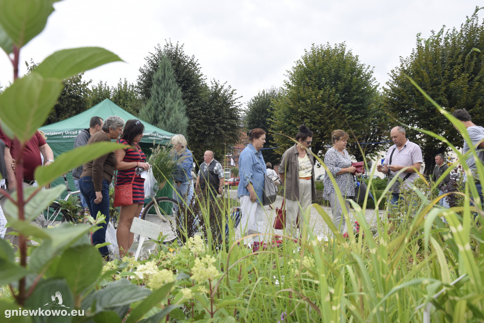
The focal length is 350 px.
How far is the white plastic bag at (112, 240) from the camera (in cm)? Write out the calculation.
Edge pixels: (110, 222), (114, 254)
Real size ≈ 38.6 cm
Size in pixels = √((114 − 110)² + (254 − 222)²) = 32 px
Distance = focal length × real size / size in pixels = 350 × 38.6 / 32 = 422.2 cm
